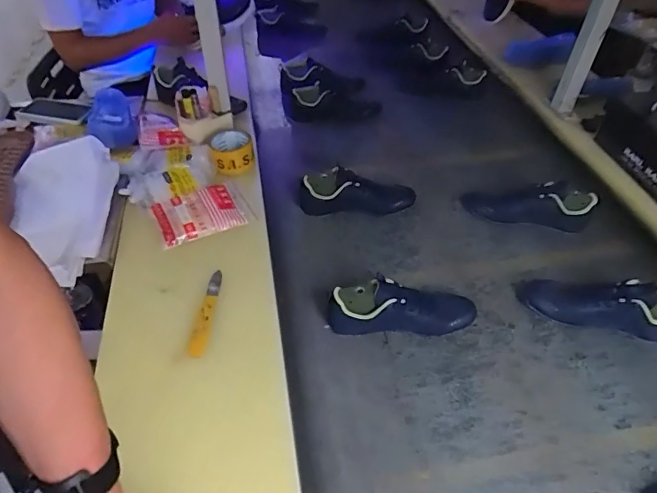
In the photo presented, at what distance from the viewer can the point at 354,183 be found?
0.960m

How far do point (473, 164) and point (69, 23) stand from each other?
1139 mm

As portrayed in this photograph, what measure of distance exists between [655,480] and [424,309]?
39.2 cm

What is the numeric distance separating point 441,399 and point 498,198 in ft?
1.613

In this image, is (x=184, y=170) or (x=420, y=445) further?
(x=184, y=170)

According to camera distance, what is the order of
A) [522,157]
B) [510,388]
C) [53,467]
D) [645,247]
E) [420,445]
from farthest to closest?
[522,157]
[645,247]
[510,388]
[420,445]
[53,467]

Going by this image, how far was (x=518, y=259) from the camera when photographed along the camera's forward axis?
37.57 inches

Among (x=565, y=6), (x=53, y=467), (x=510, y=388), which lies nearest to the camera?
(x=53, y=467)

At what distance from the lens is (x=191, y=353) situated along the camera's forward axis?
694 millimetres

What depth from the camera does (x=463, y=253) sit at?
93.9 centimetres

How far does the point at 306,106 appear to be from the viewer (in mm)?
1258

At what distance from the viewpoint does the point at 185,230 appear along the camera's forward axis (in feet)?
2.760

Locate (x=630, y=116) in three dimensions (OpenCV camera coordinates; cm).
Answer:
(76.5, -32.9, 118.2)

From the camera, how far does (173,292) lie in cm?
76.8

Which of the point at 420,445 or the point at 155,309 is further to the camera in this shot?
the point at 155,309

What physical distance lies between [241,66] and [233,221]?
0.512m

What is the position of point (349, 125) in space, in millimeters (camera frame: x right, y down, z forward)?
(55, -321, 1236)

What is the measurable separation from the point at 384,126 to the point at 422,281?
504mm

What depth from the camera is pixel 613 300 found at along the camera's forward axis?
30.91 inches

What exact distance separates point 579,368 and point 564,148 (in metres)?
0.630

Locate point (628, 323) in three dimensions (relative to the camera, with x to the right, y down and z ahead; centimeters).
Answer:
(51.3, 13.1, 79.9)

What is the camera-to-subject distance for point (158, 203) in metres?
0.862

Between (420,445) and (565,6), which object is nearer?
(420,445)
